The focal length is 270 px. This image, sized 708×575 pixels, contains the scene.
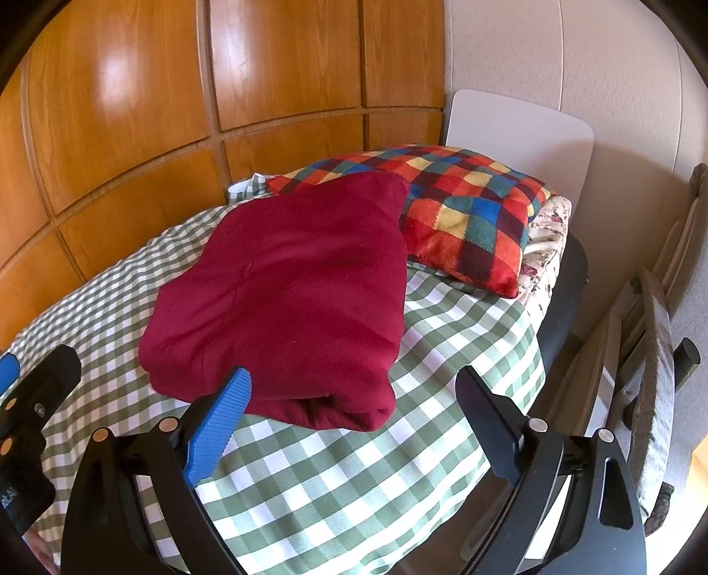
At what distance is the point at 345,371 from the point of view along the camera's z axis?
5.69 inches

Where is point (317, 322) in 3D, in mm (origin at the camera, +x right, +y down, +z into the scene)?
(-23, 13, 165)

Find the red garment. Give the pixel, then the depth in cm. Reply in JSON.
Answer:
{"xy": [288, 291], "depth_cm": 18.4}

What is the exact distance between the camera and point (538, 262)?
1.024ft

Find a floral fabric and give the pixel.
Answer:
(544, 234)

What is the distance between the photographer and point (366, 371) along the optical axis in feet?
0.48

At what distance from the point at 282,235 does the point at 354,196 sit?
0.09 m

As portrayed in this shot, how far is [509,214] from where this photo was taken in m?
0.31

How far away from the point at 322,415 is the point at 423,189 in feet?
1.10

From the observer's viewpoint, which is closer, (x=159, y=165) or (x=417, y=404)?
(x=417, y=404)

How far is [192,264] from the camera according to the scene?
1.069ft

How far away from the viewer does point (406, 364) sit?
20.9 cm

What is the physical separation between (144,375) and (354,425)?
0.649 ft

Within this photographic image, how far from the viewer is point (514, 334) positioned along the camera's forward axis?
8.75 inches

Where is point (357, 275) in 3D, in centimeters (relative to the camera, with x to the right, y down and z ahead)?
(0.2, -1.8, 19.8)

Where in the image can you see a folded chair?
(654,354)

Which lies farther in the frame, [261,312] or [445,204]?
[445,204]

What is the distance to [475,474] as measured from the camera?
0.17 metres

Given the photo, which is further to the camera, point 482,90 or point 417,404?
point 482,90

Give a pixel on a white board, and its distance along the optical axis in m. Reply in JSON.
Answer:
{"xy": [522, 141], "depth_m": 0.665}

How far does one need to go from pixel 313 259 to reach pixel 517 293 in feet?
0.69
